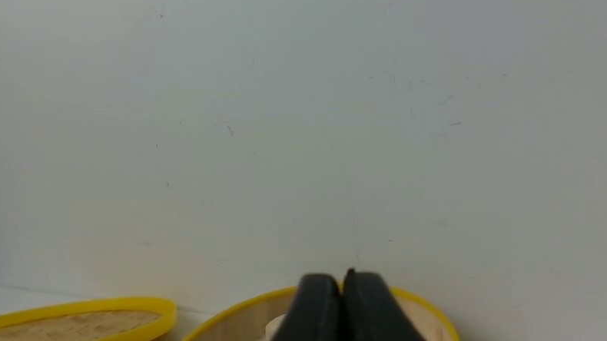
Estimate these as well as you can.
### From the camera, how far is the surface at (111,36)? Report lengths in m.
~0.724 m.

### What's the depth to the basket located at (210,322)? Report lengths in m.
~0.673 m.

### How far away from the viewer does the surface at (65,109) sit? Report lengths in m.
~0.791 m.

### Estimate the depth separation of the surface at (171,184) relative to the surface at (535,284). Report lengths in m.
~0.139 m.

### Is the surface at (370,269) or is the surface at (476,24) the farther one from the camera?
The surface at (370,269).

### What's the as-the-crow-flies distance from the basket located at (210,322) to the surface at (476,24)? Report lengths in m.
~0.367 m.

